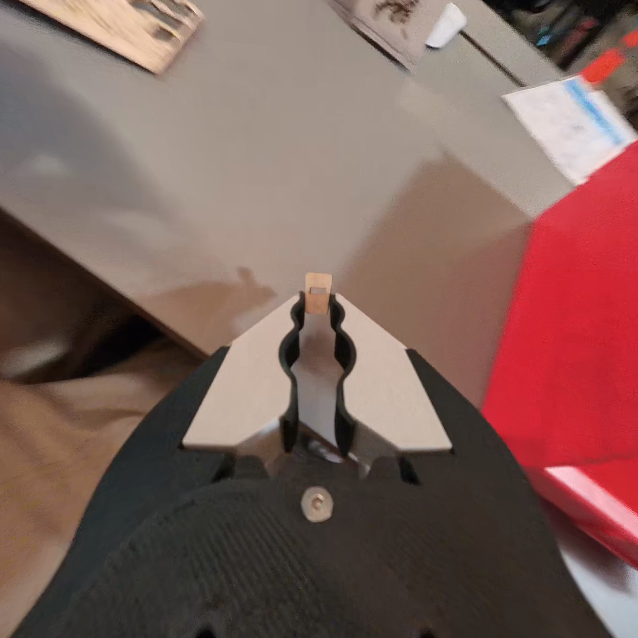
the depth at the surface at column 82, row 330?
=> 26.9cm.
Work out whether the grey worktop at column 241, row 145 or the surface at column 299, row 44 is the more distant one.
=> The surface at column 299, row 44.
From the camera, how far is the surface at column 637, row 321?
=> 13.3cm.
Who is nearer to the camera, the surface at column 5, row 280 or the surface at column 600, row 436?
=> The surface at column 600, row 436.
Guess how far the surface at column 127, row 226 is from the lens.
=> 15.7cm.
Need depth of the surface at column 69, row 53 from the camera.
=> 18.2cm.
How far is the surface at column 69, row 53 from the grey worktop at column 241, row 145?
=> 12.3cm.
